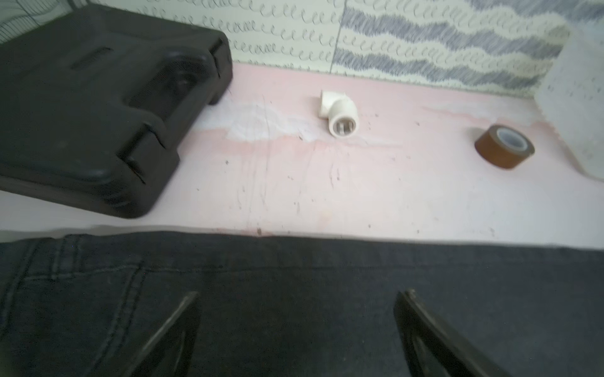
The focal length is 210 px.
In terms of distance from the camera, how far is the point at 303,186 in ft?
0.744

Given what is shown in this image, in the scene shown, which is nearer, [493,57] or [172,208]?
[172,208]

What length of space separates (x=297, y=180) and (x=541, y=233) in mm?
261

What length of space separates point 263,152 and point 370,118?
0.544 ft

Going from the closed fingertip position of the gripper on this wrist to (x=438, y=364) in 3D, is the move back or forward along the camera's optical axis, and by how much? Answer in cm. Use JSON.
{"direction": "back", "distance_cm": 2.9}

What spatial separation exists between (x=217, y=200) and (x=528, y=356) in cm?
27.6

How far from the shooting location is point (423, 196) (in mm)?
234

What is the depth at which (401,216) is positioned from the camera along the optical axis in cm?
21.7

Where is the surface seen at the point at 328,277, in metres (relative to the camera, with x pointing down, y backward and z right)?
(0.072, -0.176, 0.024)

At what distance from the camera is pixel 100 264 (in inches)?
6.23

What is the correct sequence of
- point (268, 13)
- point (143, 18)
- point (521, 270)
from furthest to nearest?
1. point (268, 13)
2. point (143, 18)
3. point (521, 270)

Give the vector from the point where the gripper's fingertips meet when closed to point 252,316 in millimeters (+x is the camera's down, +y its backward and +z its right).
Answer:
(41, -61, -35)

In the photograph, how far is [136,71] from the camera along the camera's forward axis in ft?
0.666

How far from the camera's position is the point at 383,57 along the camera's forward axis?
37.4cm

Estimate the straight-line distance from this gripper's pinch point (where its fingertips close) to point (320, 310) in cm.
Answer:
7.9

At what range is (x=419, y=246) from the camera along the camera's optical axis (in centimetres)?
19.8

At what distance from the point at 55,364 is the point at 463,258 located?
1.024 feet

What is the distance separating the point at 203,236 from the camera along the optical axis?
0.596 ft

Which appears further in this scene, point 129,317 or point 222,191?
point 222,191

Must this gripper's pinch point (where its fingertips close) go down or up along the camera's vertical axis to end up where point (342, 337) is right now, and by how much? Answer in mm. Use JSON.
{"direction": "down", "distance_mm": 54}

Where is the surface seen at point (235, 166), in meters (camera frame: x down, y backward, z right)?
(-0.018, -0.233, -0.070)

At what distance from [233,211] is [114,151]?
9.8 centimetres

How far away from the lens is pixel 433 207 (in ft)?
0.745

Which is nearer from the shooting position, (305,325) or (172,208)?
(305,325)

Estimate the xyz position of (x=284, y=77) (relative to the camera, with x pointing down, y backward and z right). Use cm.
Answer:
(-17.0, -35.6, -2.5)

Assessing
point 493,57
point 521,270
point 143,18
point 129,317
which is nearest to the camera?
point 129,317

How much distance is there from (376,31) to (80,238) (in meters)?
0.444
